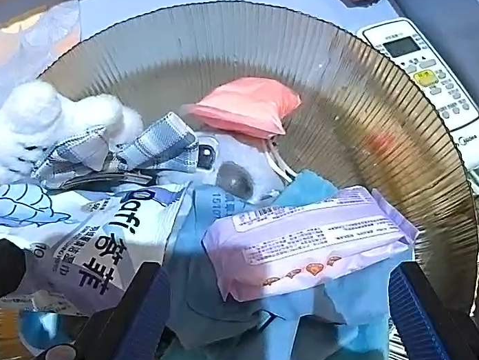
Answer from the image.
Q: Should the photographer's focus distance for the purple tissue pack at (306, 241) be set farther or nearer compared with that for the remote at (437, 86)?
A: Nearer.
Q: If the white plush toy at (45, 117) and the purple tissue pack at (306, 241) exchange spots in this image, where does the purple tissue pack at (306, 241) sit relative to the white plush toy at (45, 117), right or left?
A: Left.
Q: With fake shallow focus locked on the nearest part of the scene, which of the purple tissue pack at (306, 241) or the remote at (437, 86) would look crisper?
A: The purple tissue pack.
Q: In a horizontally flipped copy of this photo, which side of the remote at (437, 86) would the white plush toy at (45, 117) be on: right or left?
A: Right.
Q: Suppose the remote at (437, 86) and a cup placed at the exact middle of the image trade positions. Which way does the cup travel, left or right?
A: Right.
